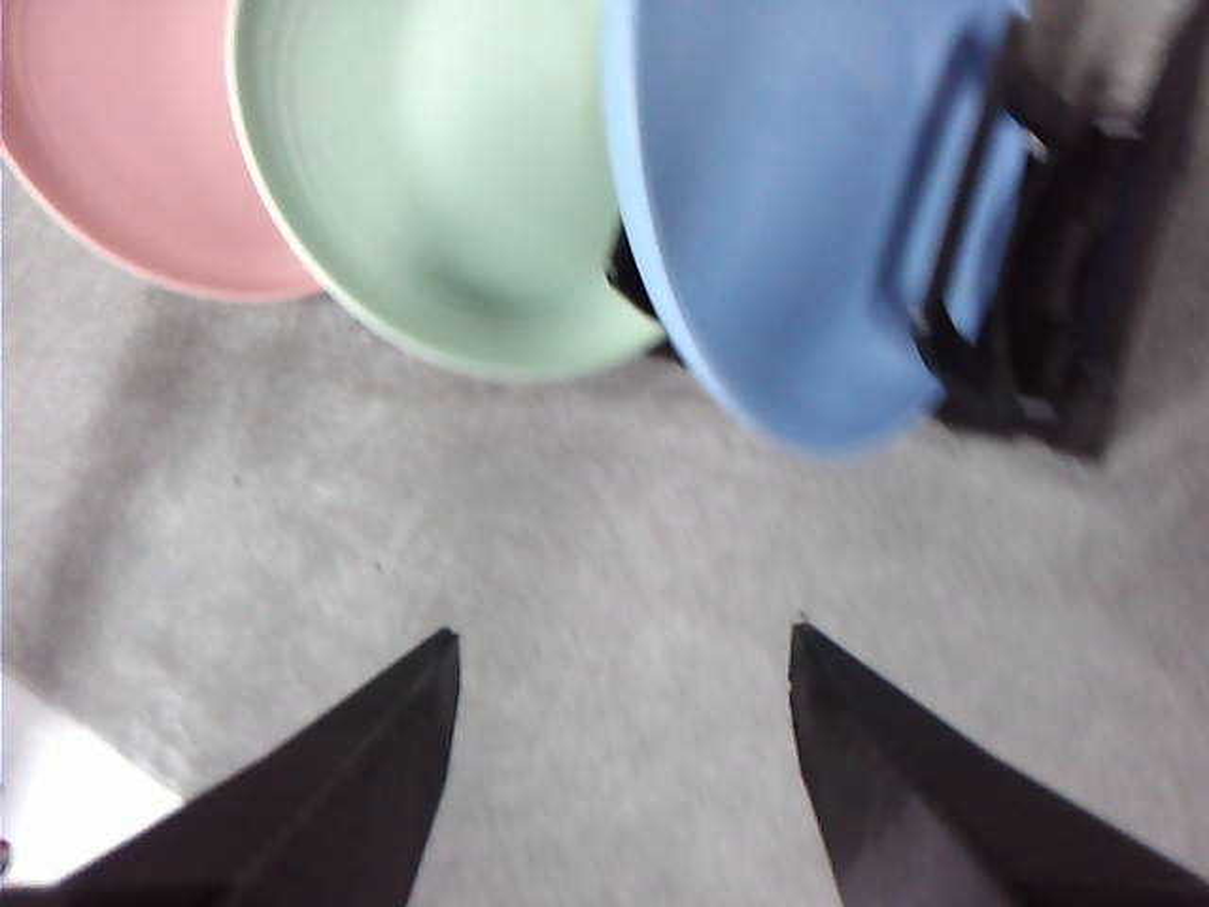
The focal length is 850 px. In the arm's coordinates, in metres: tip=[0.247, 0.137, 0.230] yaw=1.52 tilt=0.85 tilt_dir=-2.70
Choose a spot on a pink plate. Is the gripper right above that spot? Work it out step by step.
Pink plate: at (116, 118)
Spot straight below the gripper: (899, 721)
Offset right in the picture: about -0.310 m
Offset up in the picture: about 0.272 m
Picture right, in the arm's axes = (cos(yaw), sin(yaw)) = (cos(1.52), sin(1.52)) = (0.051, 0.999)
Picture up, in the arm's axes = (-sin(yaw), cos(yaw)) = (-0.999, 0.051)
Move = offset right * picture right + offset up * picture up = -0.310 * (0.051, 0.999) + 0.272 * (-0.999, 0.051) = (-0.288, -0.296) m
New position = tip + move = (0.247, 0.137) + (-0.288, -0.296) = (-0.041, -0.159) m
Distance to move = sqrt((-0.288)^2 + (-0.296)^2) = 0.413 m
Lined up (within 0.02 m)? 0.413 >= 0.02, so no
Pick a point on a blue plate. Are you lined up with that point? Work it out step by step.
Blue plate: at (790, 136)
Spot straight below the gripper: (899, 721)
Offset right in the picture: about 0.008 m (measured parallel to the ground, though from here the point appears left of the landing spot)
Offset up in the picture: about 0.150 m
Picture right, in the arm's axes = (cos(yaw), sin(yaw)) = (cos(1.52), sin(1.52)) = (0.051, 0.999)
Picture up, in the arm's axes = (-sin(yaw), cos(yaw)) = (-0.999, 0.051)
Move = offset right * picture right + offset up * picture up = 0.008 * (0.051, 0.999) + 0.150 * (-0.999, 0.051) = (-0.149, 0.016) m
New position = tip + move = (0.247, 0.137) + (-0.149, 0.016) = (0.098, 0.153) m
Distance to move = sqrt((-0.149)^2 + 0.016^2) = 0.150 m
Lined up (within 0.02 m)? 0.150 >= 0.02, so no
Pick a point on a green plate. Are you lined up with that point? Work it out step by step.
Green plate: at (422, 136)
Spot straight below the gripper: (899, 721)
Offset right in the picture: about -0.133 m
Offset up in the picture: about 0.207 m
Picture right, in the arm's axes = (cos(yaw), sin(yaw)) = (cos(1.52), sin(1.52)) = (0.051, 0.999)
Picture up, in the arm's axes = (-sin(yaw), cos(yaw)) = (-0.999, 0.051)
Move = offset right * picture right + offset up * picture up = -0.133 * (0.051, 0.999) + 0.207 * (-0.999, 0.051) = (-0.214, -0.122) m
New position = tip + move = (0.247, 0.137) + (-0.214, -0.122) = (0.033, 0.015) m
Distance to move = sqrt((-0.214)^2 + (-0.122)^2) = 0.246 m
Lined up (within 0.02 m)? 0.246 >= 0.02, so no
